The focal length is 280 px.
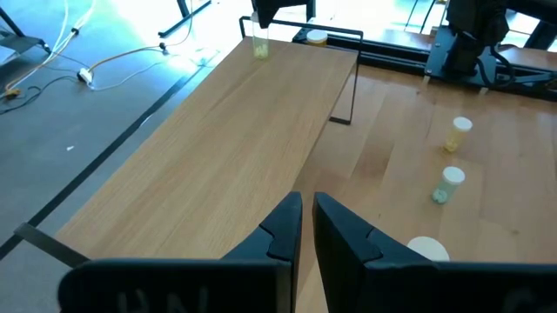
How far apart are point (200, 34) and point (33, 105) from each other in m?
1.326

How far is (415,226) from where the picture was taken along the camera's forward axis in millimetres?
398

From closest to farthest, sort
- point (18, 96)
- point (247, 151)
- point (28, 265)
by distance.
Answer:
1. point (247, 151)
2. point (28, 265)
3. point (18, 96)

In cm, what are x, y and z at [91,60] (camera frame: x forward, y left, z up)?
(223.2, 151.2, 78.9)

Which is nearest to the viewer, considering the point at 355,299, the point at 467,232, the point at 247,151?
the point at 355,299

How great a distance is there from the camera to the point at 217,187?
0.293 m

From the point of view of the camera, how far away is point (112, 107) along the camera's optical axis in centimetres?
186.5

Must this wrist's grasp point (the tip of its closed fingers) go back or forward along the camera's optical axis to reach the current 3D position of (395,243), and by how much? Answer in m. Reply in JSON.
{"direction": "back", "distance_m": 0.043}

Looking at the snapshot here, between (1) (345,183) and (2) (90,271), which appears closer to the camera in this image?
(2) (90,271)

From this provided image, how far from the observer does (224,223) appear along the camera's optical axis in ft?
0.872

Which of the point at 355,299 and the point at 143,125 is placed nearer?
the point at 355,299

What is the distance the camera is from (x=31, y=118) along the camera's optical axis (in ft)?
6.082

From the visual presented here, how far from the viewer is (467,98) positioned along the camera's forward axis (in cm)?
55.2

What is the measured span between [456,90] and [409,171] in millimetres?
243

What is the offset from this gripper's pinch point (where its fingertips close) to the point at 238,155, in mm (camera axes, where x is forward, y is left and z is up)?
(209, 58, 23)

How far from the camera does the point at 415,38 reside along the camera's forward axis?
0.680 metres

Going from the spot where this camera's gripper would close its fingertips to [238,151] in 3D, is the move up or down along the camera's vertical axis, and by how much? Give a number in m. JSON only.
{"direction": "up", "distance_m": 0.027}

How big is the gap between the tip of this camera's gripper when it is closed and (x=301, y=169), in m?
0.192

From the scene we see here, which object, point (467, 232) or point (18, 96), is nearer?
point (467, 232)

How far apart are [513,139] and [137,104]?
1957 millimetres

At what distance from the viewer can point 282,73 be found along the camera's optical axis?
1.343 ft

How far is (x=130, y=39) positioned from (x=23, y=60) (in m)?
0.866

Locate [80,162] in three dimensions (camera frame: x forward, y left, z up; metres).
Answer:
(1.582, 1.135, -0.019)

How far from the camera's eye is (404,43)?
26.37 inches

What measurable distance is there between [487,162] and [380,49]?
34.6 cm

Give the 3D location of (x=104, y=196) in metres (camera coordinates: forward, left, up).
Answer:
(0.292, 0.183, -0.040)

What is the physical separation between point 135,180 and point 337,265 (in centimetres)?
28.7
